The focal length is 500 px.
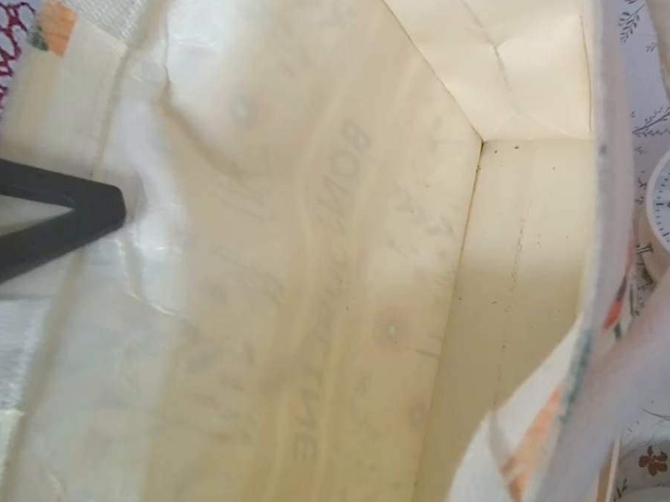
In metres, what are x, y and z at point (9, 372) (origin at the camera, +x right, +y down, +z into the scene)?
(-0.099, 0.038, 0.195)

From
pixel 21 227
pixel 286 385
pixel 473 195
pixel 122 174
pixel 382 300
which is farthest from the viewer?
pixel 473 195

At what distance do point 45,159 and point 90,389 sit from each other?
0.076 m

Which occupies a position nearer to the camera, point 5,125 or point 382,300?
point 5,125

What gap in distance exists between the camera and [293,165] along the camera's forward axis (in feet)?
0.881

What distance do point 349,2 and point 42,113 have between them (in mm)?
144

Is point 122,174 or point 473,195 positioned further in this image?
point 473,195

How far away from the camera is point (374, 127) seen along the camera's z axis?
300 mm

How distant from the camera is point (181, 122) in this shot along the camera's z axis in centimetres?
23.1

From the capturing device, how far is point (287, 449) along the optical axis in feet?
0.873

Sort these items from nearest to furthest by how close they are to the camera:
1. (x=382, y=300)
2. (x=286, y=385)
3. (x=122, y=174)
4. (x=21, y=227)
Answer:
(x=21, y=227) → (x=122, y=174) → (x=286, y=385) → (x=382, y=300)

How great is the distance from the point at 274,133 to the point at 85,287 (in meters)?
0.100

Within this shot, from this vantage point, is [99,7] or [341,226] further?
[341,226]

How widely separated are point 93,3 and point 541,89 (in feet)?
0.713

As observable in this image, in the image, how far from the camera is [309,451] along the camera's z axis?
27.4 cm

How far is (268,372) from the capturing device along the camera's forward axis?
26.2 centimetres

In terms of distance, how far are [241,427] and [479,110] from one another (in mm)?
234

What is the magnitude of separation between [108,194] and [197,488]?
0.117 m

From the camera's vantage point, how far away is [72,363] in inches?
8.12

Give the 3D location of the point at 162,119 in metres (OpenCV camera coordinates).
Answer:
(-0.062, -0.047, 0.225)

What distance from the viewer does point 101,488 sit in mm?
211

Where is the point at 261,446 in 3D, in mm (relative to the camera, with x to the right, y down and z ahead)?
(-32, 88, 257)

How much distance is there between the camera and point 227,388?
24.6 centimetres
